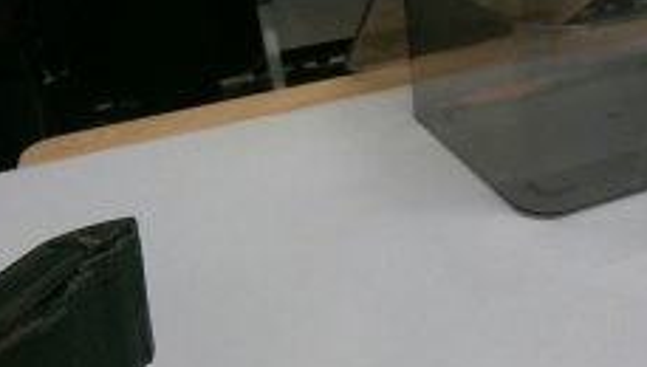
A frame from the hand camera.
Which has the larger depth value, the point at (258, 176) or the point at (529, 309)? the point at (258, 176)
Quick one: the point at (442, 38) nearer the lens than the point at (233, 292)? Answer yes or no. no
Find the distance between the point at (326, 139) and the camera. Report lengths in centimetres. 41.6 cm
